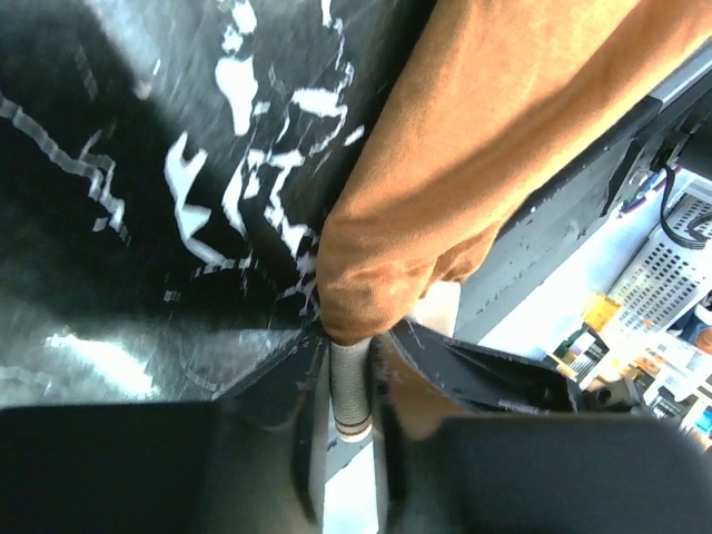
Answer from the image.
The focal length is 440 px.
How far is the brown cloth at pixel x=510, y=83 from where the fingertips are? 8.8 cm.
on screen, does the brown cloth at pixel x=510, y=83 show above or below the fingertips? Above.
